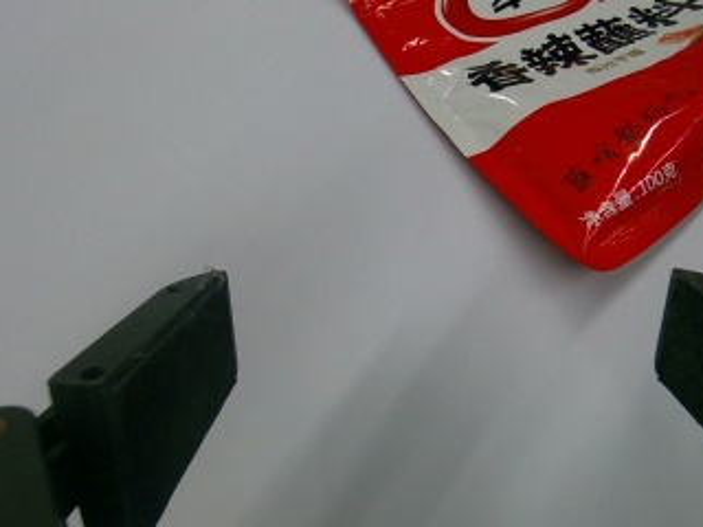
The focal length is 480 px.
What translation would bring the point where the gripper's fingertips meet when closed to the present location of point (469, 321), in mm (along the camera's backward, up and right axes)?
(-40, -11, 19)

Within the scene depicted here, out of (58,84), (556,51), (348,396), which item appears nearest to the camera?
(348,396)

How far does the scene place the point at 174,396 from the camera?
2.95 inches

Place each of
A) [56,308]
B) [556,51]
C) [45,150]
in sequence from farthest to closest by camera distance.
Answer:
[45,150], [556,51], [56,308]

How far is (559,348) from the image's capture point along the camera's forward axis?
0.143 metres

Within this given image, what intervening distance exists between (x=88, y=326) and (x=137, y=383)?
0.405ft

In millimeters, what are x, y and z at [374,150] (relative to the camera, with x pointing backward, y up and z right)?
(-193, 46, 10)

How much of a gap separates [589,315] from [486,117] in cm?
8.5

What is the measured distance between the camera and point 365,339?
155 millimetres

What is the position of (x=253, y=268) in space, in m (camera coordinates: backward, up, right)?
(-0.174, -0.002, -0.034)

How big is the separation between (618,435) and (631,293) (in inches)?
1.84

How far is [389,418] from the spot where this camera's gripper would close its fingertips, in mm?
49

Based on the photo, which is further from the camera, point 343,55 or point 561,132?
point 343,55

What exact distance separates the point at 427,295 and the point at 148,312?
0.099m

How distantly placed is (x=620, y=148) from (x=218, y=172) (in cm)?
15.1

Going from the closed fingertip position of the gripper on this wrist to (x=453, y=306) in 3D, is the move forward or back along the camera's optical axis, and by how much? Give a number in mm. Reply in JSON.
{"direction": "forward", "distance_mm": 43}

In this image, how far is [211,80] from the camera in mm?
229

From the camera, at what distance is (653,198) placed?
0.477 feet

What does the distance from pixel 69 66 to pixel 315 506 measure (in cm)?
23.9

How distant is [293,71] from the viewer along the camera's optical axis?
224 mm

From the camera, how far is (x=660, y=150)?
147 millimetres

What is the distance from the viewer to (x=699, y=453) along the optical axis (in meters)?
0.123

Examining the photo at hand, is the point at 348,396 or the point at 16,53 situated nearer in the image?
the point at 348,396

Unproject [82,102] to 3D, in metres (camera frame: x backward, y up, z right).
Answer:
(-0.233, 0.075, -0.125)

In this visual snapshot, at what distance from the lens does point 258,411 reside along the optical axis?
14.8 cm

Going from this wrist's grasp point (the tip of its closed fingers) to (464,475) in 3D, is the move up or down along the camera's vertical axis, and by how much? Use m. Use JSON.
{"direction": "down", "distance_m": 0.052}

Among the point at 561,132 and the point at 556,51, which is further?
the point at 556,51
